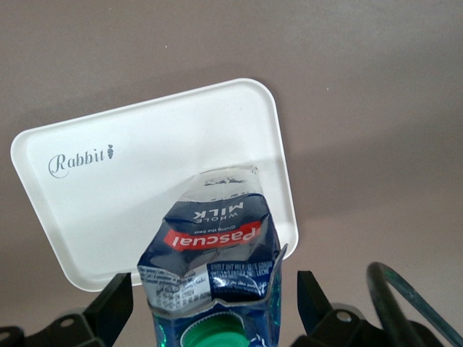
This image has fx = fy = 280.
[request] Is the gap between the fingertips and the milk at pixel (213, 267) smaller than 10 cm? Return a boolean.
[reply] true
